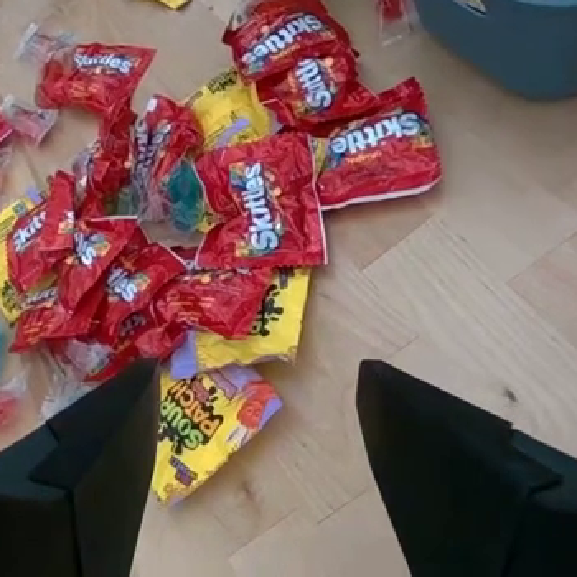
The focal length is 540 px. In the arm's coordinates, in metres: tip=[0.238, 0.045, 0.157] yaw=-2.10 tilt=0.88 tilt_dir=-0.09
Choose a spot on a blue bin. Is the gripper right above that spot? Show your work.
Blue bin: pixel (548, 43)
Spot straight below the gripper: (402, 455)
Gap right in the picture ≈ 0.093 m
Gap up in the picture ≈ 0.166 m
Picture right, in the arm's axes = (cos(yaw), sin(yaw)) = (cos(-2.10), sin(-2.10)) = (-0.505, -0.863)
Picture up, in the arm's axes = (-sin(yaw), cos(yaw)) = (0.863, -0.505)
Move = gap right × picture right + gap up × picture up = 0.093 × (-0.505, -0.863) + 0.166 × (0.863, -0.505) = (0.096, -0.164) m
Target = tip + move = (0.238, 0.045) + (0.096, -0.164) = (0.334, -0.119) m
Distance to move = √(0.096² + (-0.164)²) = 0.190 m
Lined up (within 0.02 m)? 0.190 ≥ 0.02, so no
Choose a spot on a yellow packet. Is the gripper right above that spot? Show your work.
Yellow packet: pixel (221, 404)
Spot straight below the gripper: (402, 455)
Gap right in the picture ≈ -0.082 m
Gap up in the picture ≈ 0.027 m
Picture right, in the arm's axes = (cos(yaw), sin(yaw)) = (cos(-2.10), sin(-2.10)) = (-0.505, -0.863)
Picture up, in the arm's axes = (-sin(yaw), cos(yaw)) = (0.863, -0.505)
Move = gap right × picture right + gap up × picture up = -0.082 × (-0.505, -0.863) + 0.027 × (0.863, -0.505) = (0.065, 0.057) m
Target = tip + move = (0.238, 0.045) + (0.065, 0.057) = (0.303, 0.102) m
Distance to move = √(0.065² + 0.057²) = 0.086 m
Lined up (within 0.02 m)? 0.086 ≥ 0.02, so no
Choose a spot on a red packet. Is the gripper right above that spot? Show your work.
Red packet: pixel (383, 157)
Spot straight below the gripper: (402, 455)
Gap right in the picture ≈ 0.013 m (as if seen from straight overhead; perspective puts the point's pixel left of the landing spot)
Gap up in the picture ≈ 0.156 m
Picture right, in the arm's axes = (cos(yaw), sin(yaw)) = (cos(-2.10), sin(-2.10)) = (-0.505, -0.863)
Picture up, in the arm's axes = (-sin(yaw), cos(yaw)) = (0.863, -0.505)
Move = gap right × picture right + gap up × picture up = 0.013 × (-0.505, -0.863) + 0.156 × (0.863, -0.505) = (0.128, -0.090) m
Target = tip + move = (0.238, 0.045) + (0.128, -0.090) = (0.366, -0.045) m
Distance to move = √(0.128² + (-0.090)²) = 0.156 m
Lined up (within 0.02 m)? 0.156 ≥ 0.02, so no
